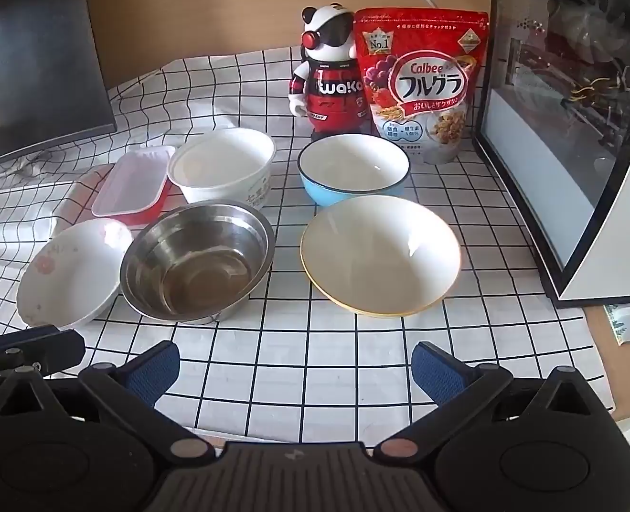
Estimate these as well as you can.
- Which object has the greater depth, the point at (118, 238) or the point at (433, 221)?
- The point at (118, 238) sits farther back.
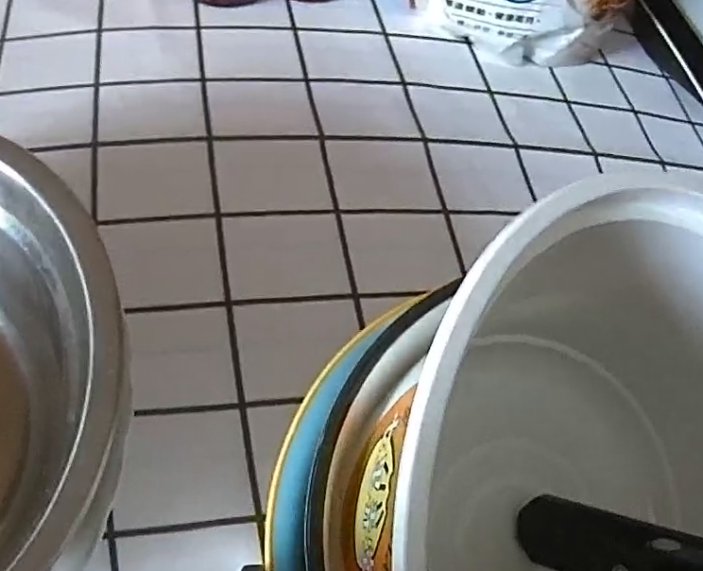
- Which object has the greater depth, the point at (662, 67) or the point at (306, 120)?
- The point at (662, 67) sits farther back.
